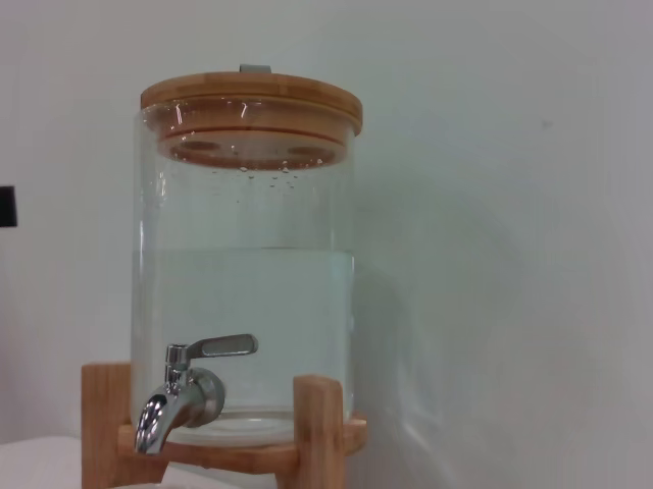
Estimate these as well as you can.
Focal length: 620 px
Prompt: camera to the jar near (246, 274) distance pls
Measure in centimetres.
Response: Roughly 37.1 cm

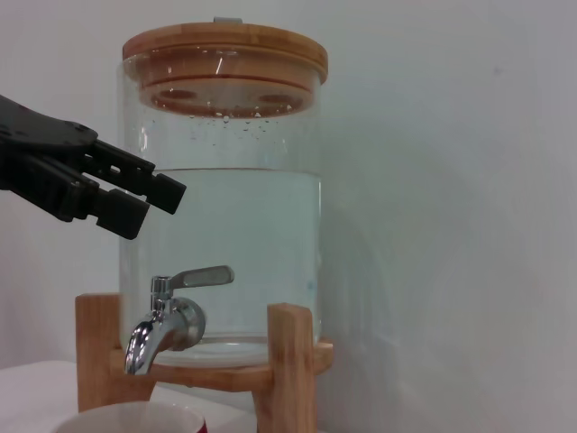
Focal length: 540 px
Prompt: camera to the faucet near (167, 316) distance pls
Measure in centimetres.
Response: Roughly 33.1 cm

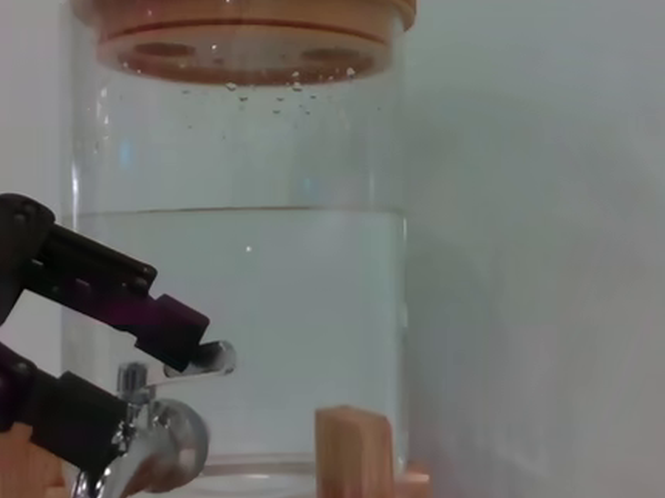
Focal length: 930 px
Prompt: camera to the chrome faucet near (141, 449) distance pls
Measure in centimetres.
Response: Roughly 33.4 cm

